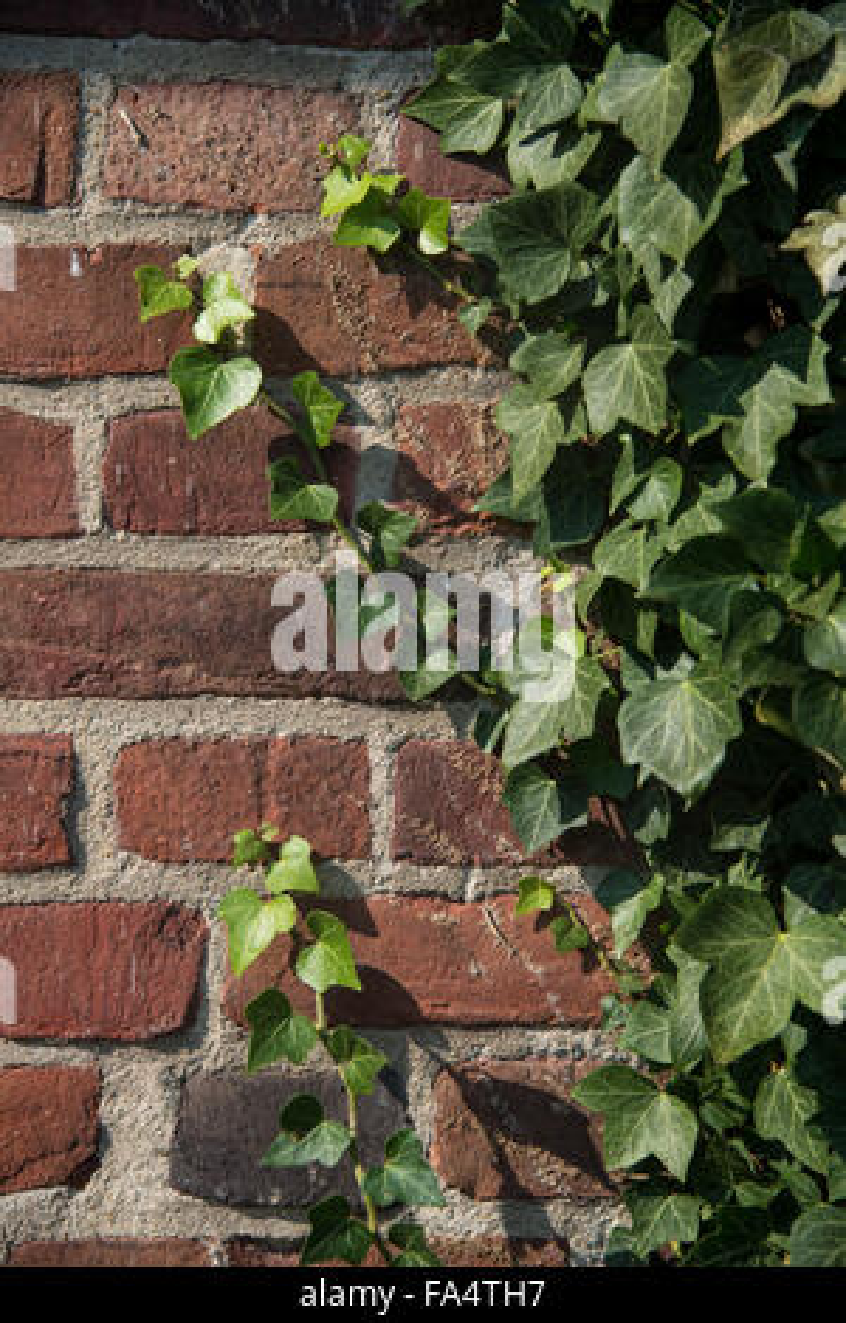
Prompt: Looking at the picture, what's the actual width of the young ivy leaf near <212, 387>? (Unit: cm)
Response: 4.7

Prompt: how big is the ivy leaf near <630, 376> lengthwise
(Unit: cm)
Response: 7.0

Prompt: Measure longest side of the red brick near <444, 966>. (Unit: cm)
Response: 21.7

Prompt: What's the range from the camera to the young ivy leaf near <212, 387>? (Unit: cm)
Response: 109.1

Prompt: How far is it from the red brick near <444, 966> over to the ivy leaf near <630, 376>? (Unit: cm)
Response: 35.2

